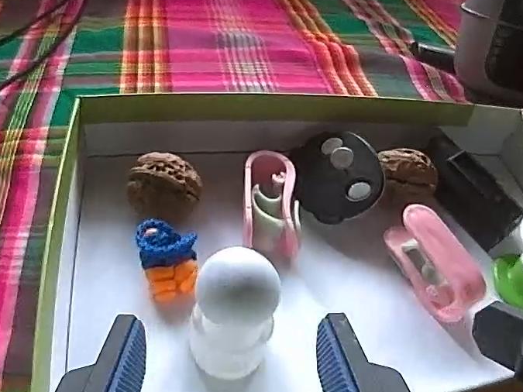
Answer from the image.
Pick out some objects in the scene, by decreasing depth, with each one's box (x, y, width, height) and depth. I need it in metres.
black round object: [289, 131, 96, 94]; 0.205 m
brown walnut: [378, 148, 60, 54]; 0.201 m
pink plastic clip: [243, 151, 57, 109]; 0.191 m
brown walnut: [127, 152, 75, 73]; 0.186 m
pink plastic clip: [384, 204, 103, 120]; 0.168 m
blue and orange toy: [136, 218, 62, 84]; 0.164 m
white plastic bottle: [189, 246, 92, 134]; 0.140 m

